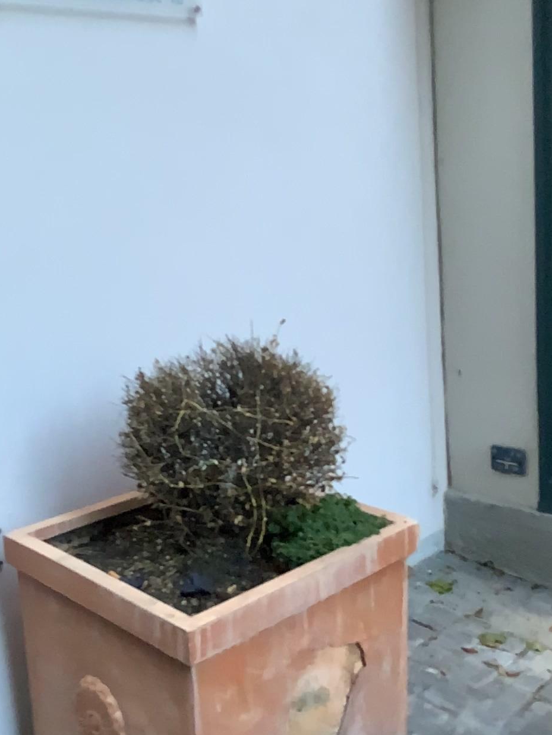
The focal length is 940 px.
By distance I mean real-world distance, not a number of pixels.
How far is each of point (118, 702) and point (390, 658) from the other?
0.51 meters

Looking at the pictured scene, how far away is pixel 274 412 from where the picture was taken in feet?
5.35

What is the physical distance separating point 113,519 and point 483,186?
1.41 metres

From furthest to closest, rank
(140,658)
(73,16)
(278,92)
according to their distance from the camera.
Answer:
(278,92), (73,16), (140,658)

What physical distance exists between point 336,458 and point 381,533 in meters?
0.69

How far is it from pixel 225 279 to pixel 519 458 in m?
1.05

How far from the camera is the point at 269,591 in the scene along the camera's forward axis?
150cm

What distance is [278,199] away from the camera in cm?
232

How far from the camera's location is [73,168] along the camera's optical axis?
6.31 feet

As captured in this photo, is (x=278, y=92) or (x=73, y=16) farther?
(x=278, y=92)

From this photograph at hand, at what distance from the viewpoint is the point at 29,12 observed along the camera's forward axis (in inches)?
72.2

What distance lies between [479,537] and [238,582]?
4.59 feet

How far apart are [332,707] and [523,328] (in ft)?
4.35

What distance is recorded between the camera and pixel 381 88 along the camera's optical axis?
254 centimetres

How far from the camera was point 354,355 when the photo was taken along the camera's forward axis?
2566mm

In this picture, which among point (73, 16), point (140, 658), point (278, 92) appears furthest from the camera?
point (278, 92)

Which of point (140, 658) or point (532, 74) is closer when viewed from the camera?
point (140, 658)

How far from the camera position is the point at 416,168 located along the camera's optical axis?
268cm

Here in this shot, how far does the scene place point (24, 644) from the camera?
1826mm

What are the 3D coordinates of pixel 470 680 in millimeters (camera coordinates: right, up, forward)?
(457, -736, 2181)

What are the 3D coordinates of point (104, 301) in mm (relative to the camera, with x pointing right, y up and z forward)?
(-361, 138, 2002)

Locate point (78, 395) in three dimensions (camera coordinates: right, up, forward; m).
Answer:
(-0.41, -0.06, 1.98)
